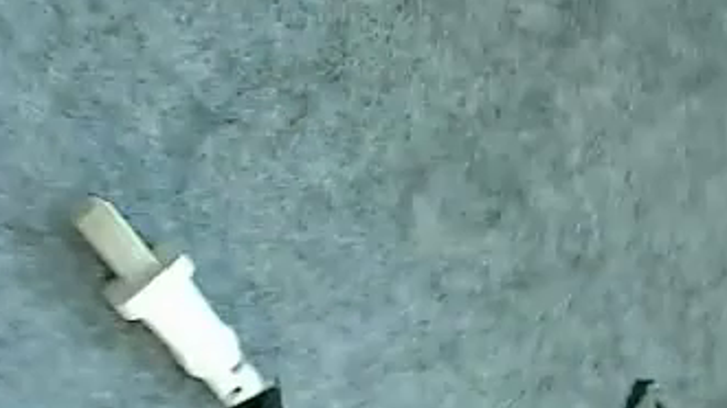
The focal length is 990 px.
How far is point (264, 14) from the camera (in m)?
0.183
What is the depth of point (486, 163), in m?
0.201
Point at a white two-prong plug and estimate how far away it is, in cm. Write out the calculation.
Pixel: (154, 297)
Opposite edges: (145, 328), (194, 272)
Size in pixels = √((194 − 145)² + (328 − 272)²) = 74 px
Actual size ≈ 1.4 cm
Distance from the camera = focal length × actual size / size in pixels = 990 × 1.4 / 74 = 18.7 cm
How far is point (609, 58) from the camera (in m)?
0.205
